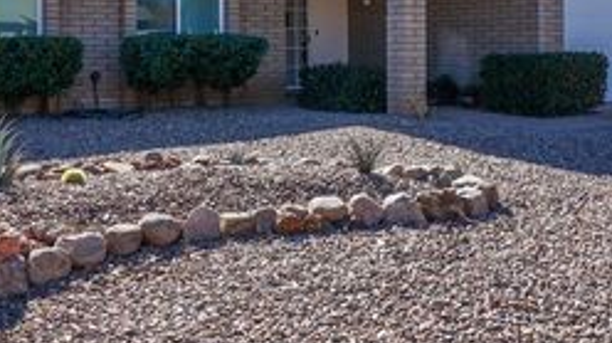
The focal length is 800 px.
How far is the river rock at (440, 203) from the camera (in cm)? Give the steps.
Edge pixels: (419, 204), (462, 204)
Physical size ≈ 30.6 cm
Apparent size = 462 - 419 = 43 px
Distance from the camera = focal length × physical size / apparent size = 800 × 30.6 / 43 = 569.3 cm
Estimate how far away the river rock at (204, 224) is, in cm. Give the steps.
Edge pixels: (202, 205), (202, 242)
Physical size ≈ 23.1 cm
Apparent size = 242 - 205 = 37 px
Distance from the camera = focal length × physical size / apparent size = 800 × 23.1 / 37 = 499.5 cm
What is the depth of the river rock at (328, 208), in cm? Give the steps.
Edge pixels: (307, 209), (348, 208)
Physical size ≈ 27.6 cm
Apparent size = √((348 - 307)² + (209 - 208)²) = 41 px
Distance from the camera = focal length × physical size / apparent size = 800 × 27.6 / 41 = 538.5 cm
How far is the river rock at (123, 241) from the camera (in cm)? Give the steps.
Edge pixels: (104, 237), (143, 237)
Physical size ≈ 22.5 cm
Apparent size = 143 - 104 = 39 px
Distance from the camera = focal length × physical size / apparent size = 800 × 22.5 / 39 = 461.5 cm
